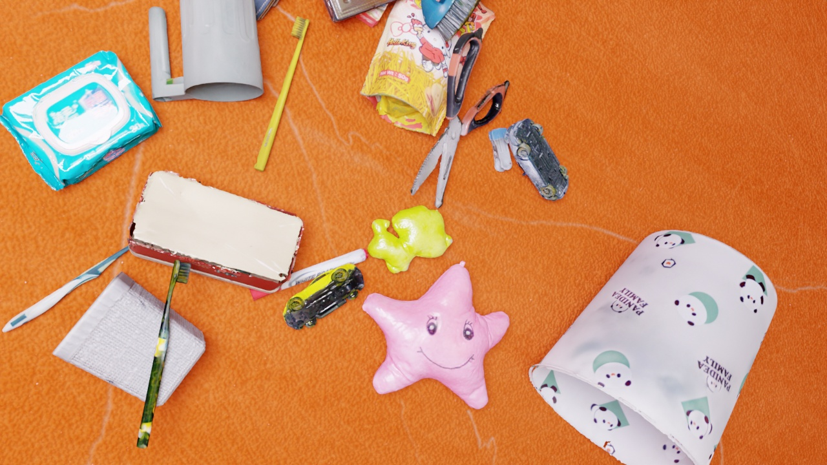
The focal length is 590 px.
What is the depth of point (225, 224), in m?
0.595
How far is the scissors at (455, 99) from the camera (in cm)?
73.6
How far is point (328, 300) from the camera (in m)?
0.683
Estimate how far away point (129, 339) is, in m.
0.569
